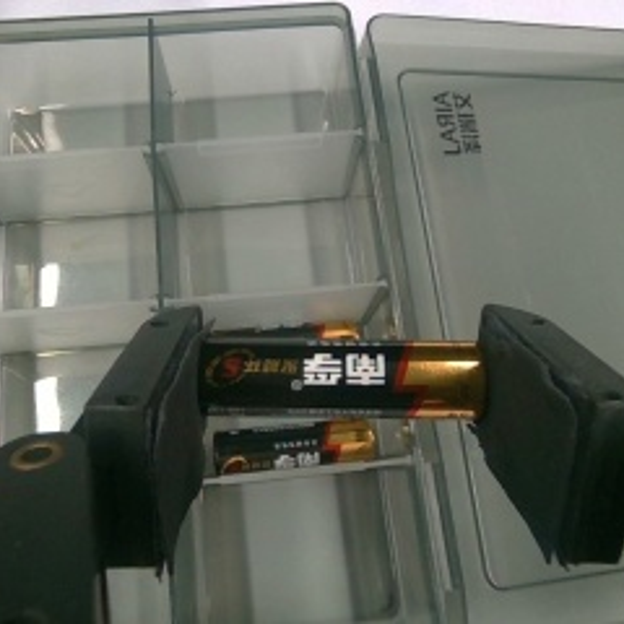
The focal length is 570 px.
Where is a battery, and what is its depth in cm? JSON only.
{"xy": [315, 378], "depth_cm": 8.2}
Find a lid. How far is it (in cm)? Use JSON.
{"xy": [568, 204], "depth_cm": 21.2}
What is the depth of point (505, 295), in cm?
20.1
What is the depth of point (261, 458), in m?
0.168
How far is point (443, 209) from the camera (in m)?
0.205
